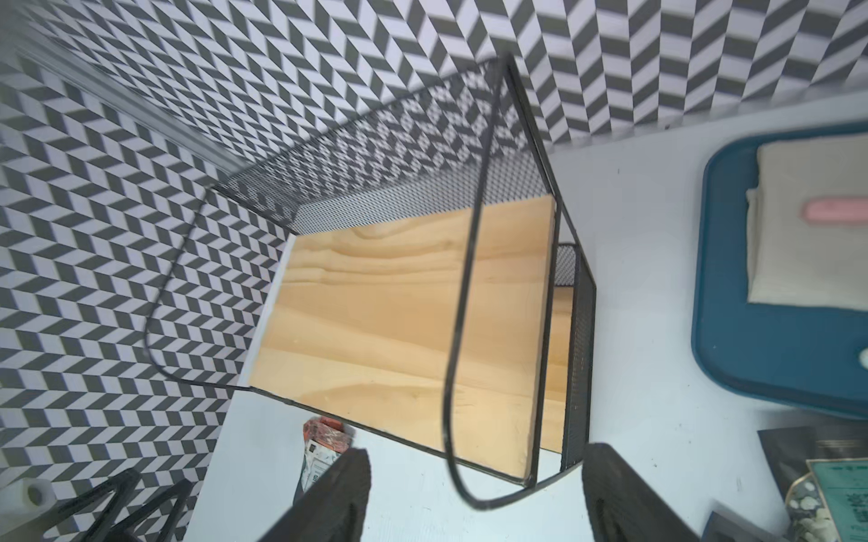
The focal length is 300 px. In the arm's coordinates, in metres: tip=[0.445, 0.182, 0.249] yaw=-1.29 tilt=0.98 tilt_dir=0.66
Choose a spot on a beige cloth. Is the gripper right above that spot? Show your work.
Beige cloth: pixel (806, 262)
Spot straight below the gripper: (523, 444)
Offset right in the image ≈ 0.195 m
Offset up in the image ≈ 0.123 m
Image right, in the arm's axes = (cos(yaw), sin(yaw)) = (cos(-1.29), sin(-1.29)) = (0.277, -0.961)
Image up, in the arm's axes = (-sin(yaw), cos(yaw)) = (0.961, 0.277)
Move = offset right × image right + offset up × image up = 0.195 × (0.277, -0.961) + 0.123 × (0.961, 0.277) = (0.172, -0.153) m
New position = tip + move = (0.445, 0.182) + (0.172, -0.153) = (0.617, 0.029) m
Length of the move = √(0.172² + (-0.153)²) = 0.230 m
Lined up (within 0.02 m)? 0.230 ≥ 0.02, so no
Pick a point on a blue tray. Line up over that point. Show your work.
Blue tray: pixel (782, 354)
Spot straight below the gripper: (523, 444)
Offset right in the image ≈ 0.162 m
Offset up in the image ≈ 0.057 m
Image right, in the arm's axes = (cos(yaw), sin(yaw)) = (cos(-1.29), sin(-1.29)) = (0.277, -0.961)
Image up, in the arm's axes = (-sin(yaw), cos(yaw)) = (0.961, 0.277)
Move = offset right × image right + offset up × image up = 0.162 × (0.277, -0.961) + 0.057 × (0.961, 0.277) = (0.100, -0.140) m
New position = tip + move = (0.445, 0.182) + (0.100, -0.140) = (0.545, 0.042) m
Length of the move = √(0.100² + (-0.140)²) = 0.172 m
Lined up to begin with (within 0.02 m)? 0.172 ≥ 0.02, so no
